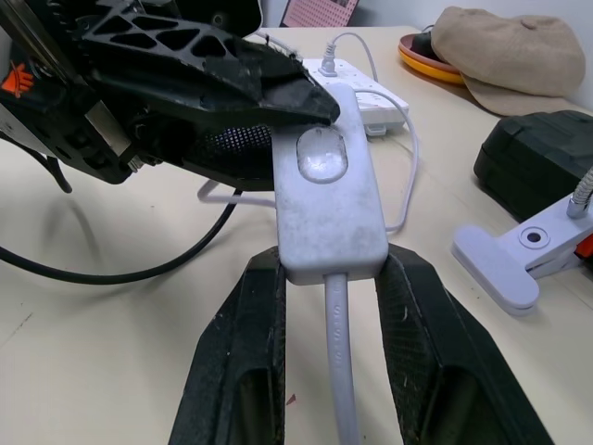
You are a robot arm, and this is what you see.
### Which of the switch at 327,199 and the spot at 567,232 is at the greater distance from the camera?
the spot at 567,232

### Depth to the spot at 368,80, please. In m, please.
roughly 0.447 metres

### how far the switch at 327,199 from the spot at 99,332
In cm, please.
roughly 17.0 centimetres

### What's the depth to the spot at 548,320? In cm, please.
roughly 24.4 centimetres

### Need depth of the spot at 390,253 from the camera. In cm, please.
roughly 8.7 centimetres

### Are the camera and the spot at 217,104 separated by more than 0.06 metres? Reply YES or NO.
YES

